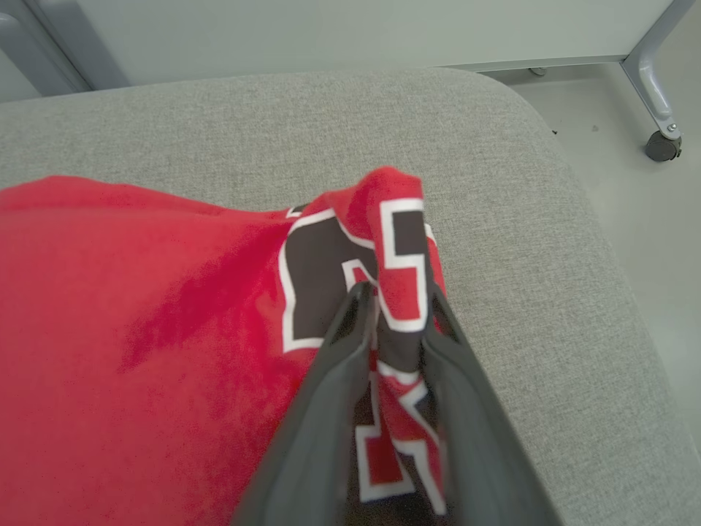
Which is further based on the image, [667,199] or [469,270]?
[667,199]

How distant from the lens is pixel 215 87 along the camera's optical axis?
217mm

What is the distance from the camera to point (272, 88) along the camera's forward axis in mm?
223

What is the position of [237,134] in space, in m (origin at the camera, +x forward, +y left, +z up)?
(0.204, 0.062, 0.072)

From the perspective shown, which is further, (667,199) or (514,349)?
(667,199)

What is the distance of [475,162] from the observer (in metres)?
0.216

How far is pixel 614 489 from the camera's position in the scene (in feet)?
0.479

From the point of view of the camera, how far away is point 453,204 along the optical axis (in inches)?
8.04

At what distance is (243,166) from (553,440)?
20.6 cm

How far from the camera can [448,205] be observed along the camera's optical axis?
20.4 centimetres

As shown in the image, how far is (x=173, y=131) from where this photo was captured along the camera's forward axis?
19.9 cm

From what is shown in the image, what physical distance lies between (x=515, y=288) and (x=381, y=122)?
0.128m

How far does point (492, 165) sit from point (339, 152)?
9.4 cm

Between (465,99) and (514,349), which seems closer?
(514,349)

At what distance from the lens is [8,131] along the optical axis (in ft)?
0.616

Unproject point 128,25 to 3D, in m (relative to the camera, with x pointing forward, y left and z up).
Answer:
(0.441, 0.265, 0.285)

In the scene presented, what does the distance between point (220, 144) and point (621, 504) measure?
259 mm
